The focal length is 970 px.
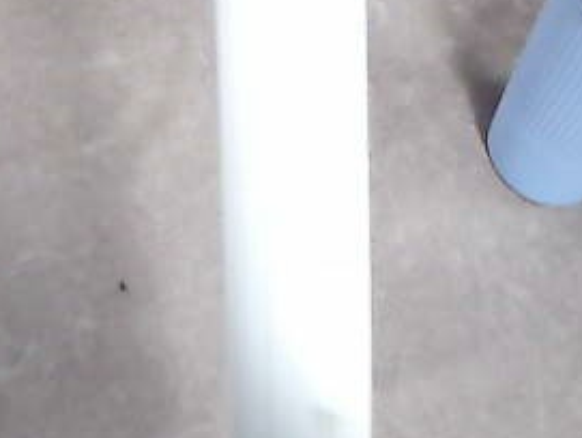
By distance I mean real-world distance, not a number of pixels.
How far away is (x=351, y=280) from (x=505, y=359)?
11.48 inches

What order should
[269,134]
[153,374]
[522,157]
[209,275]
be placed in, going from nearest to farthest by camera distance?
1. [269,134]
2. [153,374]
3. [209,275]
4. [522,157]

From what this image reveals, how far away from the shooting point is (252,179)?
11.5cm

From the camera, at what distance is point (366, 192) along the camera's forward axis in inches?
4.64

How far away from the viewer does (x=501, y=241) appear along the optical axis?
16.51 inches

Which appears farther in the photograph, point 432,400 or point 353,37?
point 432,400

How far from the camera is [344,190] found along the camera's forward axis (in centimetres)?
11.5

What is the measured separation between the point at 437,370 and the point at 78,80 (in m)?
0.189

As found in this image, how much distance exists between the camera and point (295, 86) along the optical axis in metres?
0.114

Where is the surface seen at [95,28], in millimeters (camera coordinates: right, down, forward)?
(-83, -80, 430)

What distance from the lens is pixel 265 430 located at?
11.3 centimetres

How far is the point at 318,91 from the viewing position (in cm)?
11.4

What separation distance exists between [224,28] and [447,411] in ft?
0.919

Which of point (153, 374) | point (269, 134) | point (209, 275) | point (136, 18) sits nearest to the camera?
point (269, 134)

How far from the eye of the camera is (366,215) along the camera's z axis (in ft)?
0.386

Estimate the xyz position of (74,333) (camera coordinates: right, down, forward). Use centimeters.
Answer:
(-7.9, 4.2, 35.5)

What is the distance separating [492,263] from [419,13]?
13.3 centimetres

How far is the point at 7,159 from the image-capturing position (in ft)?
1.271

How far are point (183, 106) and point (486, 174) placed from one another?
0.136m

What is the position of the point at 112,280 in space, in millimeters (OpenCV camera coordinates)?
(-68, 23, 370)

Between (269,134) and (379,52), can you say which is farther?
(379,52)

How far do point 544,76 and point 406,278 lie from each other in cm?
9.4

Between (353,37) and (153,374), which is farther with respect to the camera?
(153,374)
